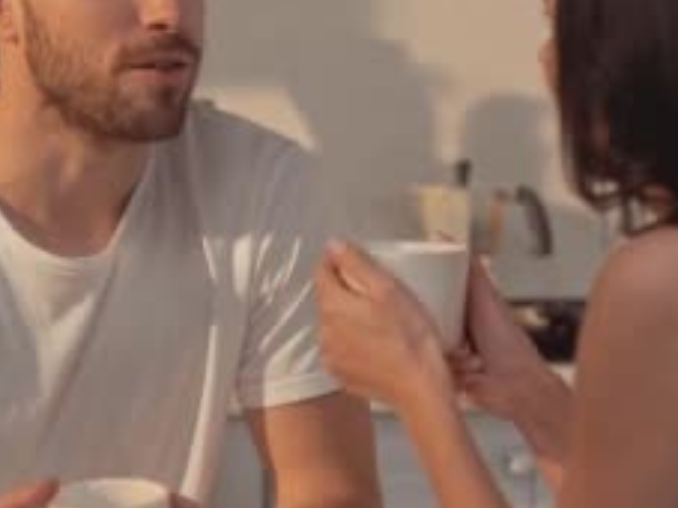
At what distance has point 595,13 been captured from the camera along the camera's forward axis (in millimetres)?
1962

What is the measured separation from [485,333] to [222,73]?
197 centimetres

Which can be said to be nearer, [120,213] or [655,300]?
[655,300]

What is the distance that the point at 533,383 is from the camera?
224 cm

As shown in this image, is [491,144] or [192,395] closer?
[192,395]

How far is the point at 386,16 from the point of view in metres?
4.28

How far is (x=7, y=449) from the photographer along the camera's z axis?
268cm

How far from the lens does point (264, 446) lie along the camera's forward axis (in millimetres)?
2737

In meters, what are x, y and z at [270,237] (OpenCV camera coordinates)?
(-0.06, -0.01, 2.75)

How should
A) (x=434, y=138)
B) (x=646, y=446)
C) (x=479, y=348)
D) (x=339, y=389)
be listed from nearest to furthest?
(x=646, y=446) → (x=479, y=348) → (x=339, y=389) → (x=434, y=138)

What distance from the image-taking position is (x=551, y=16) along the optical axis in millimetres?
2019

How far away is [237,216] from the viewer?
2.75m

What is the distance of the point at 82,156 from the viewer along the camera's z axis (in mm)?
2695

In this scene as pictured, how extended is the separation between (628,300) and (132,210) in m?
0.90

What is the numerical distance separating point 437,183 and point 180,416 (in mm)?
1604

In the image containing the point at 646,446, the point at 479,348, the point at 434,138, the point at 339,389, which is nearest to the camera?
the point at 646,446

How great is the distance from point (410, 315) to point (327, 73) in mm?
2157

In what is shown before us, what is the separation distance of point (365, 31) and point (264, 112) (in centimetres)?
19

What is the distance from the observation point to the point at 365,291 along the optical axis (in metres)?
2.11

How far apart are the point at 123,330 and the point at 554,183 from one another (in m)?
1.75

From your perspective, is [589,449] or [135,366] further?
[135,366]

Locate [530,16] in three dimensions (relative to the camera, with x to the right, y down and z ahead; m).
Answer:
(0.27, -0.33, 4.36)

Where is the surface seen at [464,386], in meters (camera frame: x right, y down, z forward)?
(0.09, 0.10, 2.26)
